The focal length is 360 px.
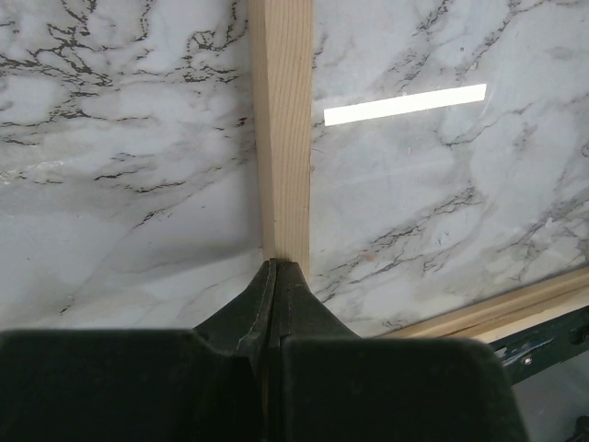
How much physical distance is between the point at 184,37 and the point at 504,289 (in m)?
0.27

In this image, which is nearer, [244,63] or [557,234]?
[244,63]

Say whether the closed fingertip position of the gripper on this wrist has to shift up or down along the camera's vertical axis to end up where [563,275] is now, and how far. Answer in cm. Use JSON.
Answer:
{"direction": "down", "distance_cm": 2.2}

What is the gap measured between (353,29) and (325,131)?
0.04m

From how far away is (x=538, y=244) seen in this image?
0.26 metres

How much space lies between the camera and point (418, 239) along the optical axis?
0.20 meters

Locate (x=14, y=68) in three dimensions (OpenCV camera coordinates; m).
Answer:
(-0.080, -0.044, 0.101)

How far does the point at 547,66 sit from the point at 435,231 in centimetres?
9.7

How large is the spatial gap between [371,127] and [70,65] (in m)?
0.11

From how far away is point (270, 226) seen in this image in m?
0.14

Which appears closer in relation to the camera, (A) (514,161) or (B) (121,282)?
(B) (121,282)

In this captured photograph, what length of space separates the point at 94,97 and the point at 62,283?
0.242ft

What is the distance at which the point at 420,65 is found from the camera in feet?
0.48

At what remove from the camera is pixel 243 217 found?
0.505 feet

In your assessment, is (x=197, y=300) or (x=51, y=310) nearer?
(x=51, y=310)

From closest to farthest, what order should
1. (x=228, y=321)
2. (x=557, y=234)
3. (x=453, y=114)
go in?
(x=228, y=321) → (x=453, y=114) → (x=557, y=234)

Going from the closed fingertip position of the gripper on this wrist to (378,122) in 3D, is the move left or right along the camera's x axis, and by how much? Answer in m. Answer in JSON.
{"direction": "right", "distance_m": 0.041}

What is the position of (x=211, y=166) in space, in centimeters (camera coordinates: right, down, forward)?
(-3.3, -2.2, 13.7)

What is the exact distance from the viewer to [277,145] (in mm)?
125

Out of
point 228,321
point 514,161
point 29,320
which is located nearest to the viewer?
point 228,321

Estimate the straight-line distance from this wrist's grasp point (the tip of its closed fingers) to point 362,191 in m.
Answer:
0.06

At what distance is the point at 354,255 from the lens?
0.626 ft

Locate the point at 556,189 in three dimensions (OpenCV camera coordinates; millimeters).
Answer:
(166, -23, 228)

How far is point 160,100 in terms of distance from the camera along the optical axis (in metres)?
0.12

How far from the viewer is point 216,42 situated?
0.382 feet

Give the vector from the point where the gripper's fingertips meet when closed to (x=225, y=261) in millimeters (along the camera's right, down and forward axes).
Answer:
(-26, -2, 13)

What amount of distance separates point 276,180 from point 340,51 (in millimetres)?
54
